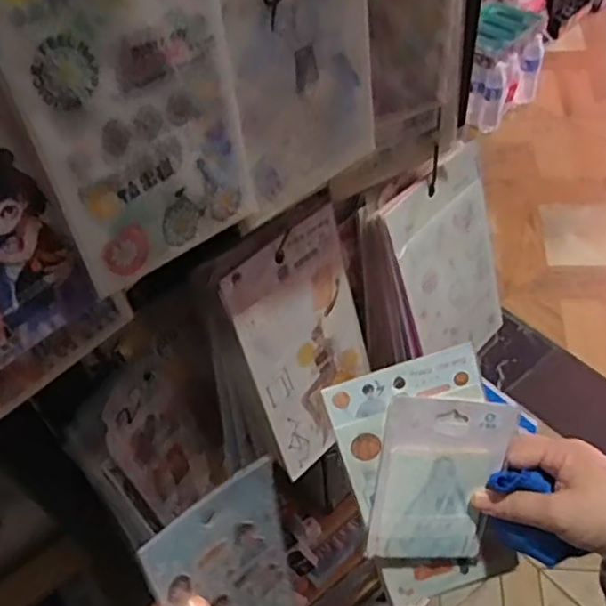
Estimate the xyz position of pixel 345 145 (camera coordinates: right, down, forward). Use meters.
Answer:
(0.025, -0.086, 0.398)

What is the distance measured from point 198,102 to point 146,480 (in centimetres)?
25.8

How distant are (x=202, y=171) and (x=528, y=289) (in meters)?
1.501

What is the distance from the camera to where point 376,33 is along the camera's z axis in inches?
15.27

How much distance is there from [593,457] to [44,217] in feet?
1.134

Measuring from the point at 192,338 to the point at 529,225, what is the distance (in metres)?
1.596

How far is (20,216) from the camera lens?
28.7 centimetres

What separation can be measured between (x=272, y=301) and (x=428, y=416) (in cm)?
12.7

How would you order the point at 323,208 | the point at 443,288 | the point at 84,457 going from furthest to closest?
the point at 443,288 > the point at 323,208 > the point at 84,457

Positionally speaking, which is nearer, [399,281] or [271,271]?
[271,271]

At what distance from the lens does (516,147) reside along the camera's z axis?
205.0 cm

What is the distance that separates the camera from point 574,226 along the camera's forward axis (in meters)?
1.848

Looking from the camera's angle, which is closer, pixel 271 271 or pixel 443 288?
pixel 271 271

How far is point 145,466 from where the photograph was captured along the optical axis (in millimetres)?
440

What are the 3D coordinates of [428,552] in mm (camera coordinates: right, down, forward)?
(91, 180, 436)

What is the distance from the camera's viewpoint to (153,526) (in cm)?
46.6

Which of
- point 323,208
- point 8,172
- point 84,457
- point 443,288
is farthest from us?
point 443,288

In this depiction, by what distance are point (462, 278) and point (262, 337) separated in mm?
185

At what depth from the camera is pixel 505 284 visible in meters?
1.720

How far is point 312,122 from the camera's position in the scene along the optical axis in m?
0.374

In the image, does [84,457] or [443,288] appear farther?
[443,288]

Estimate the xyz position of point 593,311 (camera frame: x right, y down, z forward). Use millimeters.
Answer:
(741, 34, 1657)

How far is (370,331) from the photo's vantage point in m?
0.512
